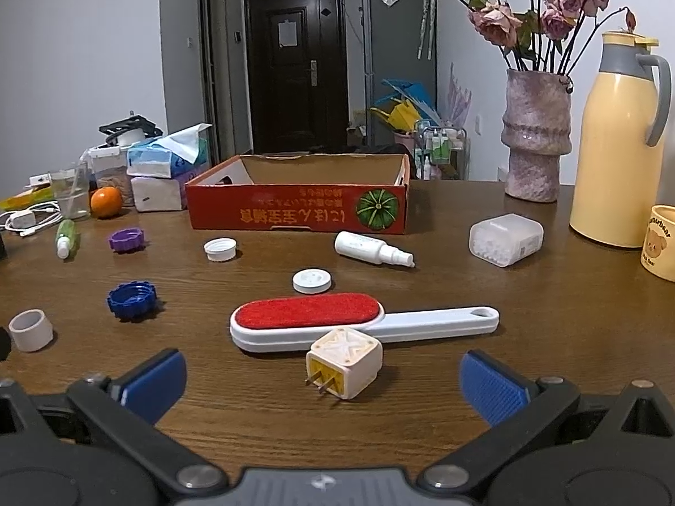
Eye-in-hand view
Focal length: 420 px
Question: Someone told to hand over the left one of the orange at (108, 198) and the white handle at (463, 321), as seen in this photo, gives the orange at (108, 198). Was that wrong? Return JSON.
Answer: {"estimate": "no"}

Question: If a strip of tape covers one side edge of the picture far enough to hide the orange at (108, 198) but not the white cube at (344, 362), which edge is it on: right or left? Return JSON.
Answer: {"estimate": "left"}

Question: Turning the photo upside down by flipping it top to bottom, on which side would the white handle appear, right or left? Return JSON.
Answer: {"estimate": "right"}

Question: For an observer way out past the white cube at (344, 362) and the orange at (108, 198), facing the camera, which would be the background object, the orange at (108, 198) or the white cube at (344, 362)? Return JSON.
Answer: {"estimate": "the white cube"}

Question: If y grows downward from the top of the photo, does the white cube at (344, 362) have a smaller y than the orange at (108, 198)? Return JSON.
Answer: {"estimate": "no"}

